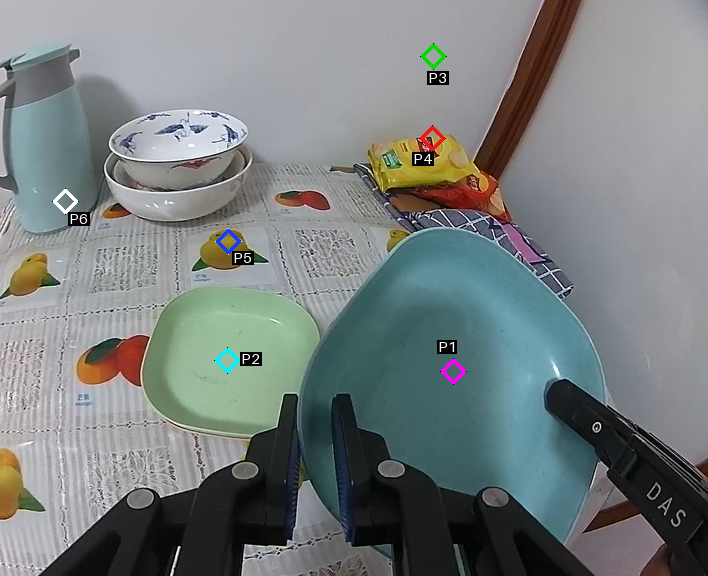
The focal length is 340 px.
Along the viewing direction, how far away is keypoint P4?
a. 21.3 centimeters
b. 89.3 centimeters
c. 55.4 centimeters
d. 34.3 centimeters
c. 55.4 centimeters
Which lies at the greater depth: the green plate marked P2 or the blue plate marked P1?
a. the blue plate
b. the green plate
b. the green plate
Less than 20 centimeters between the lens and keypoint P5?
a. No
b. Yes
a. No
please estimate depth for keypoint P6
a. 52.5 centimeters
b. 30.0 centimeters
b. 30.0 centimeters
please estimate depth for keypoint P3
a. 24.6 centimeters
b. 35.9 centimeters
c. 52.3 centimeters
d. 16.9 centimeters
c. 52.3 centimeters
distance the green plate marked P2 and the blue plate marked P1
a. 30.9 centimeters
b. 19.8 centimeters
b. 19.8 centimeters
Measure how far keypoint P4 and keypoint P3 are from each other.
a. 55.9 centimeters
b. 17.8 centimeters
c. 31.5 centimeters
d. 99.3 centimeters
b. 17.8 centimeters
